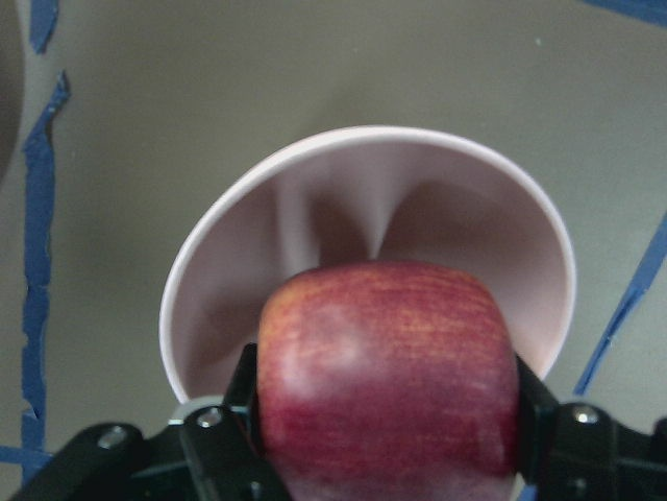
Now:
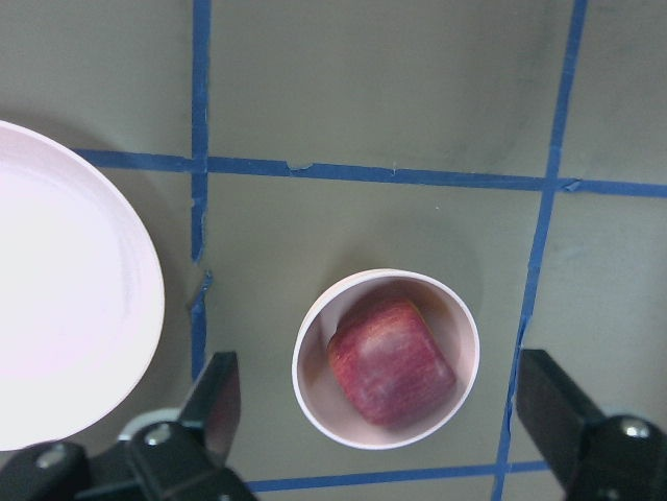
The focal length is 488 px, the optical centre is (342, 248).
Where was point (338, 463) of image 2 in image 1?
hidden
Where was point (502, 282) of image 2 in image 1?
[618, 217]
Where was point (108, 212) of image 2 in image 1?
out of view
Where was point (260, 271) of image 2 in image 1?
[165, 98]
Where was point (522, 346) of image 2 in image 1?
[617, 335]
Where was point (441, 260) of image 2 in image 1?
[519, 151]
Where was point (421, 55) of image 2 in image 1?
out of view
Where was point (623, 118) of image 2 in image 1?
out of view
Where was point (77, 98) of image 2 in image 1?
out of view
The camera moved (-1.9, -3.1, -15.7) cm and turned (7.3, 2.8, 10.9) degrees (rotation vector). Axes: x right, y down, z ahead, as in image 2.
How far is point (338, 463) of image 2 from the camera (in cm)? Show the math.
Same point in image 1: hidden, so can't triangulate
Estimated depth ≈ 36.6 cm
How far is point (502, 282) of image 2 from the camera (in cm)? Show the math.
Same point in image 1: (618, 217)
Lens distortion: small
With the camera's turn undone = (618, 217) rotated by (-7.3, -2.8, -10.9) degrees = (581, 231)
Shift in x = 581 - 502 = 79 px
Pixels from centre = 581 - 342 = 239 px
Depth = (focal length × move right - pixels from centre × move ahead) / shift = (488 × (-1.9) - 239 × (-15.7)) / 79 = (-927.2 - (-3752.3)) / 79 = 2825.1 / 79 = 35.8 cm
